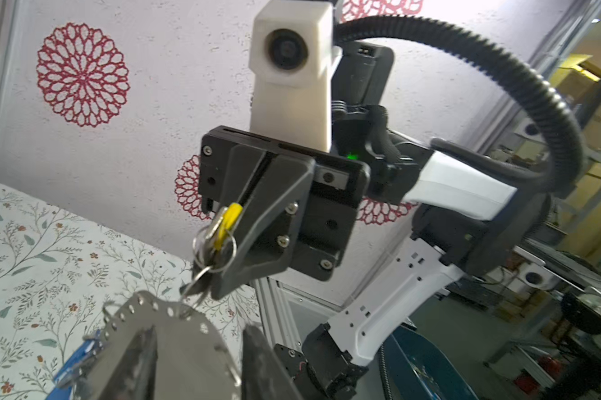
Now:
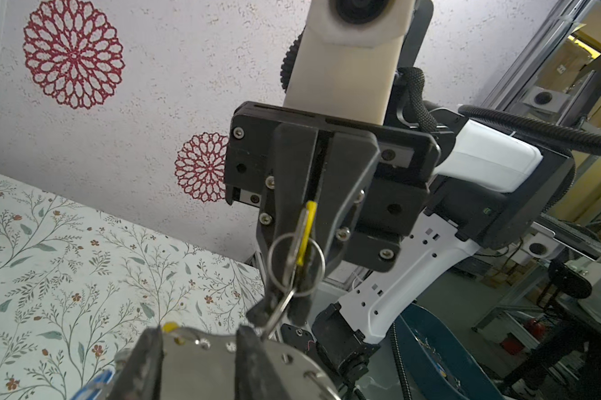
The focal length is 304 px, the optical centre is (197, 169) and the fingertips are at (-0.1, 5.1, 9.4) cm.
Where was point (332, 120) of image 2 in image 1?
[282, 145]
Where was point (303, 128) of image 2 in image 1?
[254, 149]
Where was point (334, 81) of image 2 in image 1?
[282, 113]
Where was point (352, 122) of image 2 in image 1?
[299, 148]
